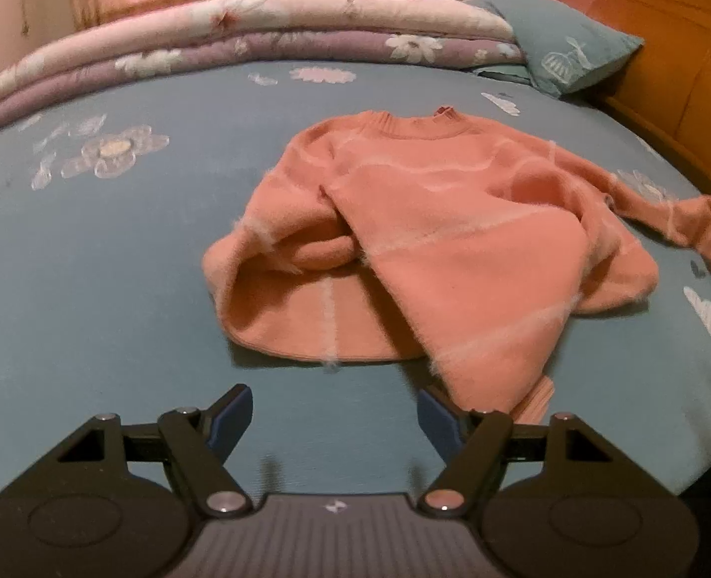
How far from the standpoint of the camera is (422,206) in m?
0.26

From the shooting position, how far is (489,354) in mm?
183

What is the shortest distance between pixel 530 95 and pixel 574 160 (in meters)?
0.53

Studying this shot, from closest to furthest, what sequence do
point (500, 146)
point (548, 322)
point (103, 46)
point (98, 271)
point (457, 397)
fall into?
point (457, 397) → point (548, 322) → point (98, 271) → point (500, 146) → point (103, 46)

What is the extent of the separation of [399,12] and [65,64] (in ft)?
3.08

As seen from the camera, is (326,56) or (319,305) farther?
(326,56)

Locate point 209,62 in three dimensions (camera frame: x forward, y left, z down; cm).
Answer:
(77.6, 36.6, -59.3)

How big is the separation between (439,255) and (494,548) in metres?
0.20

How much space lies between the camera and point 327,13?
0.77m

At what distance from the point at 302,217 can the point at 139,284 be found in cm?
14.4

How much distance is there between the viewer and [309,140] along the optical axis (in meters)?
0.44

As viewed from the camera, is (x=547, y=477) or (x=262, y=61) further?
(x=262, y=61)

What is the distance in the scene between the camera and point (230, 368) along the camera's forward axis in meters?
0.22

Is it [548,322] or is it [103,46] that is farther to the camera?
[103,46]

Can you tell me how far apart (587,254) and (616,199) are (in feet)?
0.93

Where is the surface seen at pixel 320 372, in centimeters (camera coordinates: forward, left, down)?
(22.8, 2.2, 5.2)

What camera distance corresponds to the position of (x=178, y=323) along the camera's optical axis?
0.24 meters

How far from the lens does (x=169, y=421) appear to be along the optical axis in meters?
0.09

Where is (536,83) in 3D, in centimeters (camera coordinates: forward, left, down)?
(88.4, -54.2, -61.1)

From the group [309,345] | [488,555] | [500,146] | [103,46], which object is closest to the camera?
[488,555]

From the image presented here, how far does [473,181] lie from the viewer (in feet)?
1.31

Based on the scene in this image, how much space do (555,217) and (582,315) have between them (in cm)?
9.2

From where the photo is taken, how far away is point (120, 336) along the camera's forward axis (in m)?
0.23
